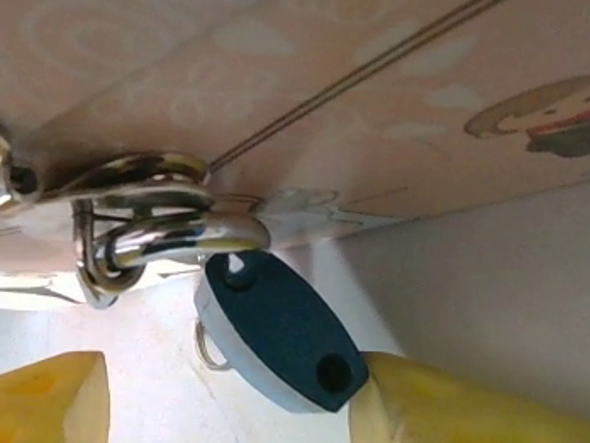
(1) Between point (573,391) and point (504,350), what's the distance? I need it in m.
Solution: Taking depth into account, point (573,391) and point (504,350) are 0.009 m apart.
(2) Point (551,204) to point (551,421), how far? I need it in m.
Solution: Measured in 3D, the distance from point (551,204) to point (551,421) is 0.029 m.
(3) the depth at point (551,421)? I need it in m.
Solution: Looking through the camera, point (551,421) is about 0.077 m away.
